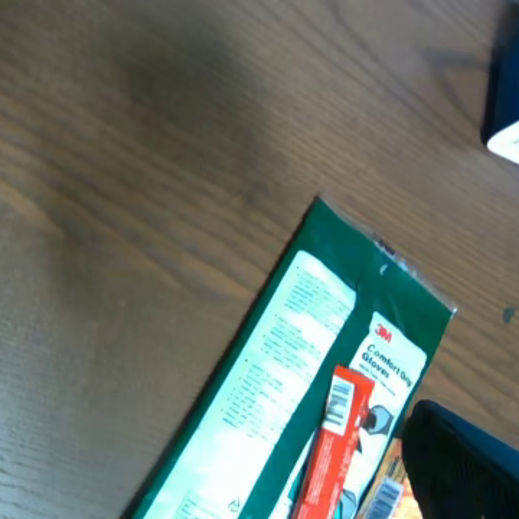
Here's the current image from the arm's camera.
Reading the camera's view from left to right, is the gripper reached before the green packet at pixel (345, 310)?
yes
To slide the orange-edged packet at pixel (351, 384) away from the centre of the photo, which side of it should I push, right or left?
left
